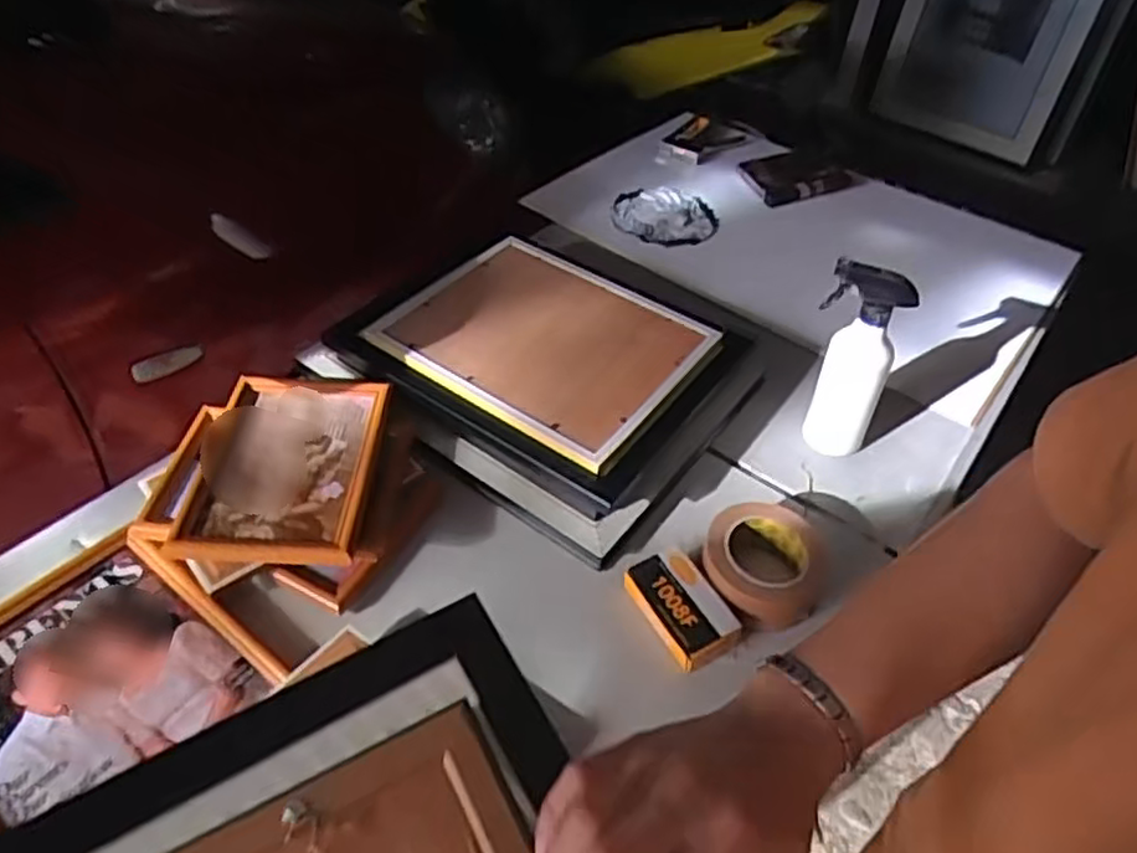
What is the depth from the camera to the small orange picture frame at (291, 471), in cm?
82.3
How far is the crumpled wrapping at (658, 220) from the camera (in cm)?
132.8
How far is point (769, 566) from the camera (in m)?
0.770
